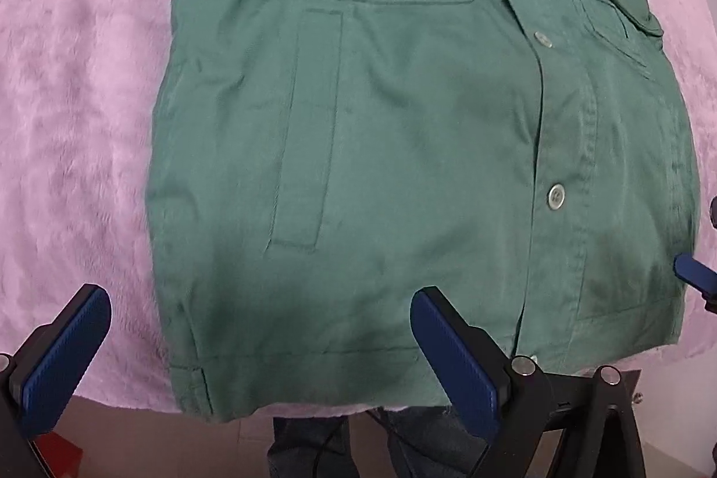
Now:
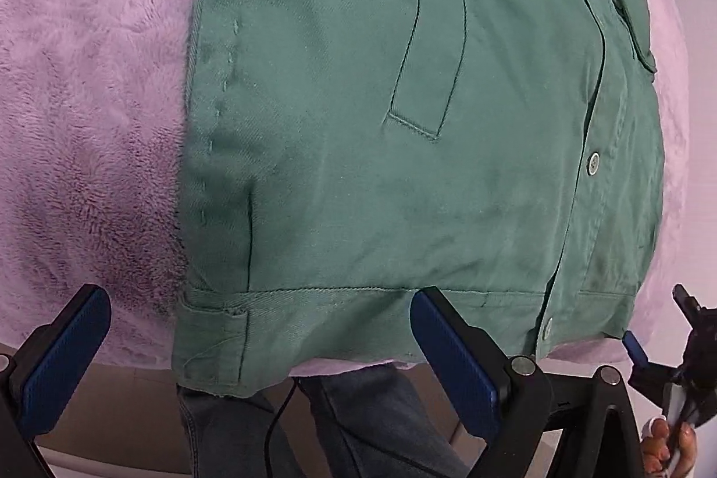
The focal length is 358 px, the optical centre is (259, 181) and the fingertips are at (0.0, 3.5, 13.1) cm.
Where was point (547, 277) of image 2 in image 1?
[511, 322]
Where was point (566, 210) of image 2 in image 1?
[522, 257]
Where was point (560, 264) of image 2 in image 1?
[526, 308]
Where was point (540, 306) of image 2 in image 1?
[508, 350]
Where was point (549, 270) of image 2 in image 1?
[512, 316]
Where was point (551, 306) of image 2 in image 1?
[525, 347]
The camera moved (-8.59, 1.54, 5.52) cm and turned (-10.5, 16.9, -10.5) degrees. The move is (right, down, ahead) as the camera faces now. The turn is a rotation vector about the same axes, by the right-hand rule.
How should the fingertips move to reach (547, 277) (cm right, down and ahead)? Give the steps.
In image 1: (511, 322)
Lens distortion: too large to triangulate
Depth by eye ≈ 13.9 cm
Right of the camera ≈ 15.3 cm
Down from the camera ≈ 5.1 cm
Offset = (right, down, depth) - fingertips = (15.3, 5.1, 13.9) - (0.0, 3.5, 13.1) = (15.3, 1.6, 0.8) cm
Would closing now pinch that exact spot? no
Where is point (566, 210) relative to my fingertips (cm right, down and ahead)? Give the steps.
In image 1: (522, 257)
Lens distortion: too large to triangulate
Depth by eye ≈ 13.6 cm
Right of the camera ≈ 16.2 cm
Down from the camera ≈ 1.5 cm
Offset = (right, down, depth) - fingertips = (16.2, 1.5, 13.6) - (0.0, 3.5, 13.1) = (16.2, -2.0, 0.5) cm
Would closing now pinch that exact spot? no
